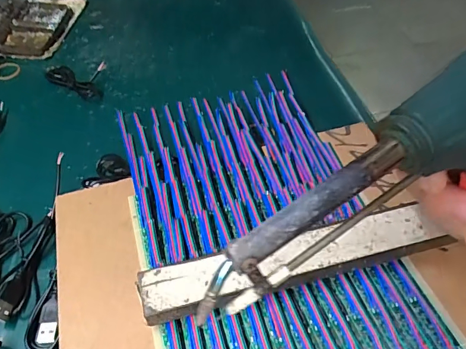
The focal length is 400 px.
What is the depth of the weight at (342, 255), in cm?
23.9
